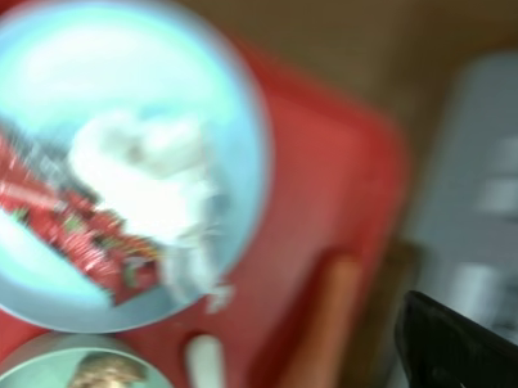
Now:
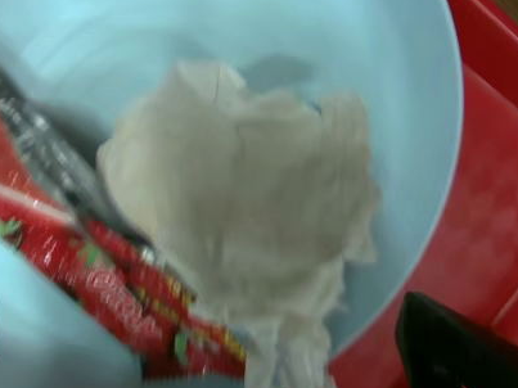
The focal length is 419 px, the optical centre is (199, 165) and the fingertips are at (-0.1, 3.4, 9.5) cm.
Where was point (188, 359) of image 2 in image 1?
[136, 284]
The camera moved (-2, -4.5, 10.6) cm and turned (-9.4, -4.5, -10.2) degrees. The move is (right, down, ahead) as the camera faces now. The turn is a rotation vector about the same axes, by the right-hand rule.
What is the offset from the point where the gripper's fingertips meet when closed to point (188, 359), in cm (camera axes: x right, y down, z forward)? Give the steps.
Match in image 1: (136, 284)
Lens distortion: small
Without the rotation = (136, 284) rotated by (9.4, 4.5, 10.2) degrees = (157, 202)
Disparity in y = 202 − 359 = -157 px
Pixels from centre = 202 − 165 = 37 px
Depth = (focal length × move down − pixels from centre × move ahead) ÷ disparity = (419 × (-4.5) − 37 × 10.6) ÷ (-157) = (-1885.5 − 392.2) ÷ (-157) = -2277.7 ÷ (-157) = 14.5 cm
Right of the camera = (x − centre x) × depth ÷ focal length = (188 − 199) × 14.5 ÷ 419 = -0.4 cm
Down from the camera = (y − centre y) × depth ÷ focal length = (359 − 165) × 14.5 ÷ 419 = 6.7 cm
From the fingertips = (right, down, depth) − fingertips = (-0.4, 6.7, 14.5) − (-0.1, 3.4, 9.5) = (-0.3, 3.3, 5.0) cm
If I closed now, would that point be between the fingertips? no
